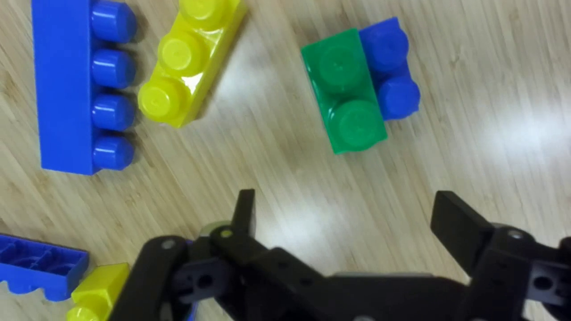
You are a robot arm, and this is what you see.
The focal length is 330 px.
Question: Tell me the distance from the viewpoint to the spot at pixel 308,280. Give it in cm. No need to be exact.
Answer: Close to 9 cm.

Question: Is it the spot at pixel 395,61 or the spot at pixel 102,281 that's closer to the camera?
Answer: The spot at pixel 395,61 is nearer.

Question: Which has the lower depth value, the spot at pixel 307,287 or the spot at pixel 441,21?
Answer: I'd say the spot at pixel 307,287.

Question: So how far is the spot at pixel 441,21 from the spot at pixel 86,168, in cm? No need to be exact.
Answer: Straight line: 28 cm.

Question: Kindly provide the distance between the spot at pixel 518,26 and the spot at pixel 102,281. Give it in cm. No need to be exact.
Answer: I get 38 cm.

